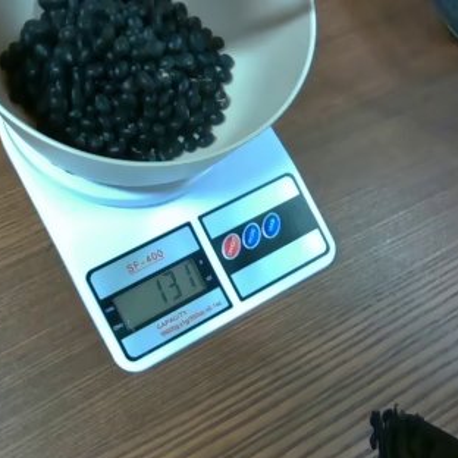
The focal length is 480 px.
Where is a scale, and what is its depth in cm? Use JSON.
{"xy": [187, 250], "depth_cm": 27.5}
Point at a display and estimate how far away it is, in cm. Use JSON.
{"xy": [176, 284], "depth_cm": 27.3}
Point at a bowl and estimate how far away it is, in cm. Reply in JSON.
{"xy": [264, 28], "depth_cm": 25.8}
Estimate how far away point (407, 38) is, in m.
0.361
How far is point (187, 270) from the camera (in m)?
0.274
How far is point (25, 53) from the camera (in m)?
0.251
